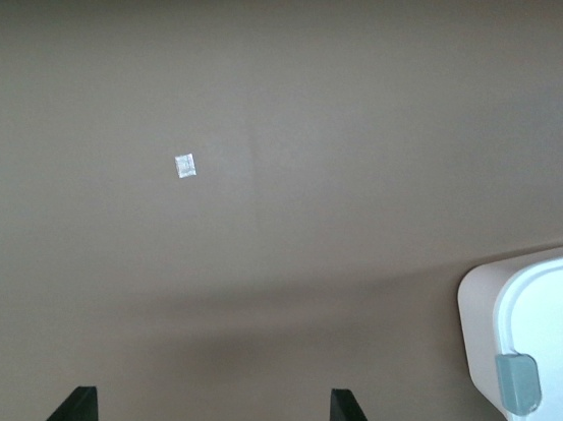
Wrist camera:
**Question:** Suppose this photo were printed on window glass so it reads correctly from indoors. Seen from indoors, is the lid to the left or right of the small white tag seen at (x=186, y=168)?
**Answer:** right

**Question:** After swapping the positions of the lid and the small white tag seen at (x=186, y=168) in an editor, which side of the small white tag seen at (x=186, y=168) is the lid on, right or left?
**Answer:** left

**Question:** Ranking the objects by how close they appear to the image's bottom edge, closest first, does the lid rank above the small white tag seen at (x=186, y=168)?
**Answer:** yes

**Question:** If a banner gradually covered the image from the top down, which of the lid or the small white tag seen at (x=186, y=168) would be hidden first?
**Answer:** the small white tag

